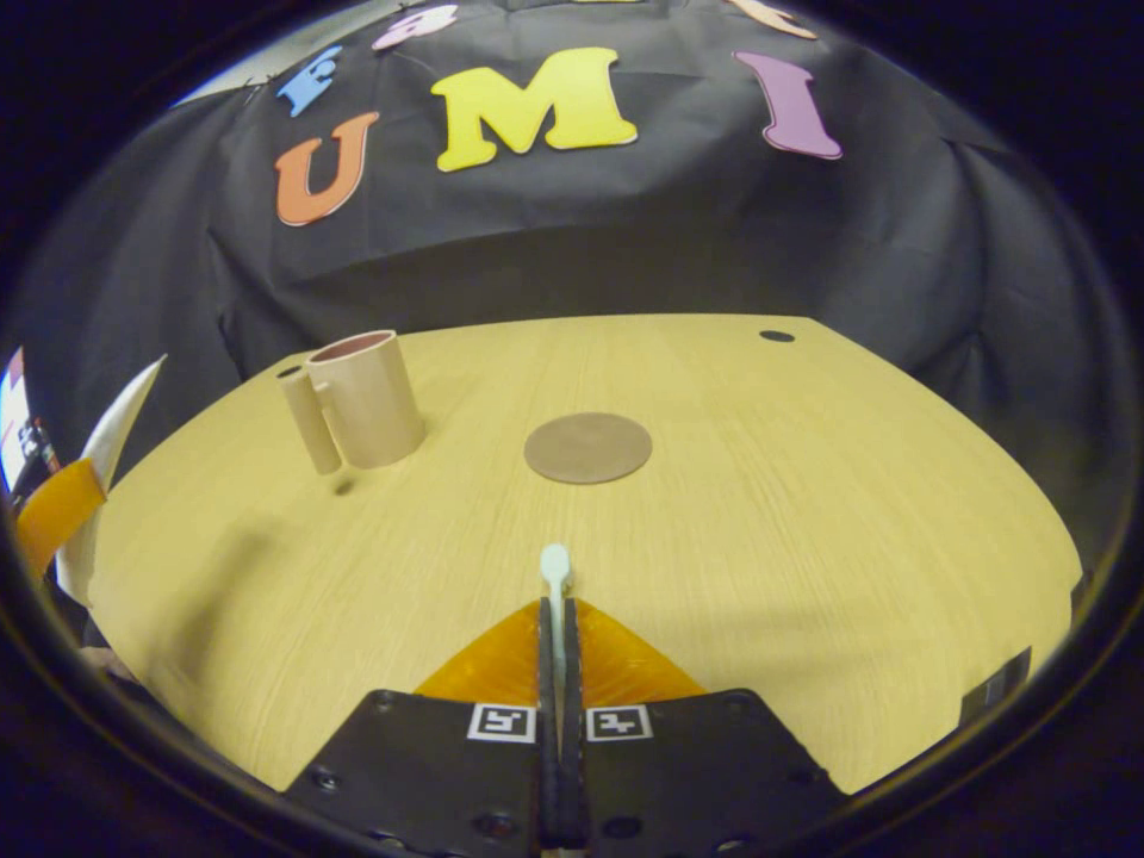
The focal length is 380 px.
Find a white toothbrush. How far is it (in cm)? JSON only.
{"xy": [554, 567], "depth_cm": 17.1}
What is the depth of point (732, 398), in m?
0.338
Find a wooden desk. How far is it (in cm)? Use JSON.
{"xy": [773, 523], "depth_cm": 19.5}
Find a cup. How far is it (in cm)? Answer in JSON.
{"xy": [368, 398], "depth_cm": 24.7}
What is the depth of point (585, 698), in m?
0.079
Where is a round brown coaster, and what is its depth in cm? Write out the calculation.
Location: (588, 446)
Opposite edges: (523, 448), (652, 448)
Size in the image = 652 - 523 = 129 px
Real size ≈ 9.6 cm
Depth = focal length × real size / size in the image = 380 × 9.6 / 129 = 28.3 cm
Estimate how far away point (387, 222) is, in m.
0.555
